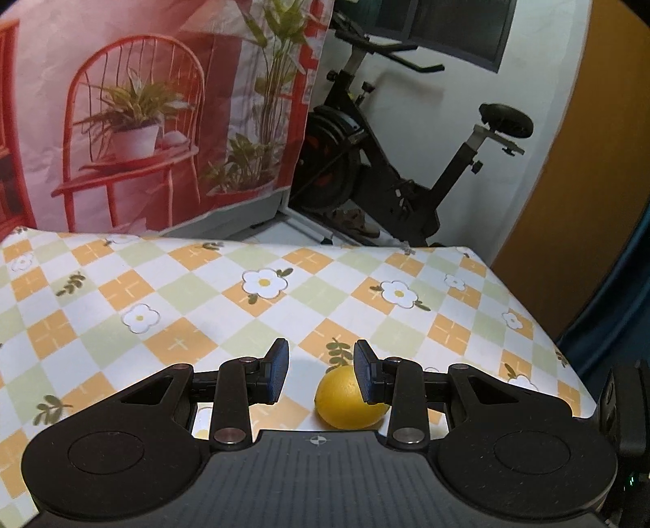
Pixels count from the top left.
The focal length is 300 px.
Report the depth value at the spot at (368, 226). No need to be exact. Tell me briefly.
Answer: Depth: 141 cm.
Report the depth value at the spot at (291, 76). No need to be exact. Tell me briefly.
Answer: Depth: 90 cm.
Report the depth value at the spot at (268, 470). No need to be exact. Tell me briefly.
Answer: Depth: 5 cm.
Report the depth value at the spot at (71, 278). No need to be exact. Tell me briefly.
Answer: Depth: 28 cm.
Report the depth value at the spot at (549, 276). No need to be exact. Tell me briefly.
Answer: Depth: 65 cm.
